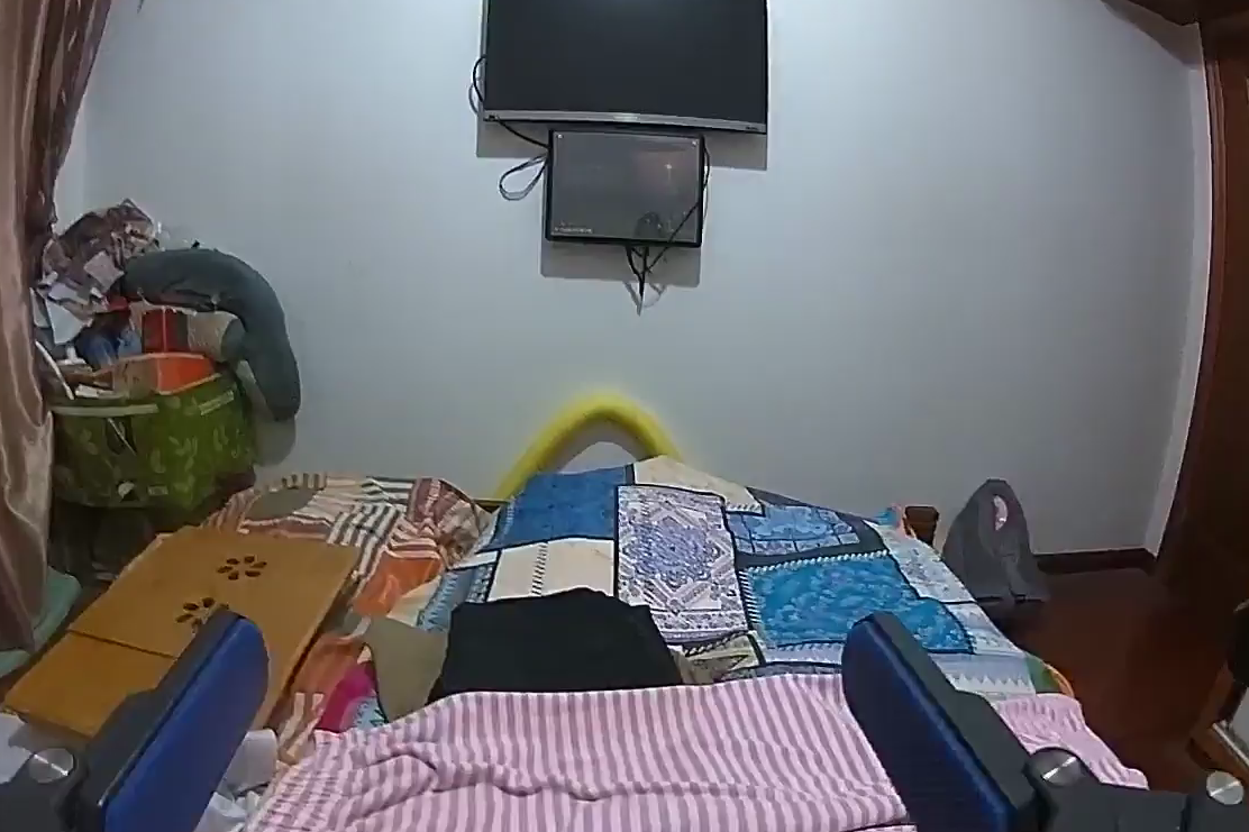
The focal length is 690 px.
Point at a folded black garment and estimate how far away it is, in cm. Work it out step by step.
Location: (550, 649)
Edges: (446, 647), (662, 635)
Size in the image = √((662 − 446)² + (647 − 635)²) = 216 px
True size ≈ 22.7 cm
Distance from the camera = focal length × true size / size in the image = 690 × 22.7 / 216 = 72.5 cm
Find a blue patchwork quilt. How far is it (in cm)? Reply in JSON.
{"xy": [786, 576], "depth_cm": 88.9}
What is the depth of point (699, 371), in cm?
186.1
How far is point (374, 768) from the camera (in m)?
0.478
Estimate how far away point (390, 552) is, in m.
1.178
